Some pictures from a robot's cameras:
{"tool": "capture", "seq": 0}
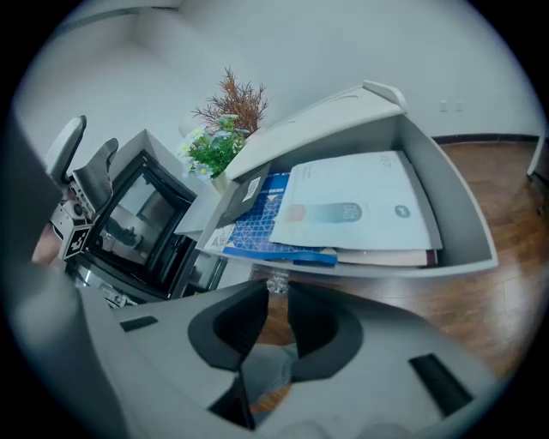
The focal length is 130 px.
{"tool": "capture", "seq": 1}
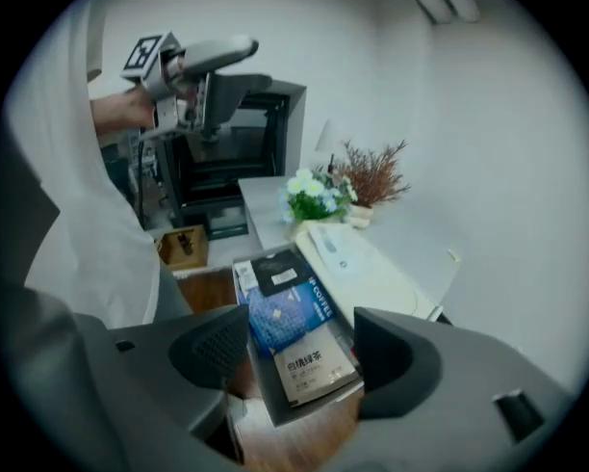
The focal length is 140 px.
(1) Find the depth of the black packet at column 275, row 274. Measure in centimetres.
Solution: Depth: 22.0 cm.
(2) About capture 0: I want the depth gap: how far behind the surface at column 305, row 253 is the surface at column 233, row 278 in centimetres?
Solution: Looks like 101.4 cm.
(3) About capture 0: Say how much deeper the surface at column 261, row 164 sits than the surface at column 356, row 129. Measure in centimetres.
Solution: Looks like 6.8 cm.
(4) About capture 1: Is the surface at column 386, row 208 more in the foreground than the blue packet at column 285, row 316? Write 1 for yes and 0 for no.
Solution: 0
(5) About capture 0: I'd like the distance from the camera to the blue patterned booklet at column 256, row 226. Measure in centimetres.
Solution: Close to 12.1 cm.
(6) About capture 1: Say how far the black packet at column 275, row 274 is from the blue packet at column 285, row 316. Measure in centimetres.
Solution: Approximately 6.5 cm.
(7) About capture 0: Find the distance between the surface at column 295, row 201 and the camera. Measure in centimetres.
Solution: The camera is 11.6 cm from the surface at column 295, row 201.
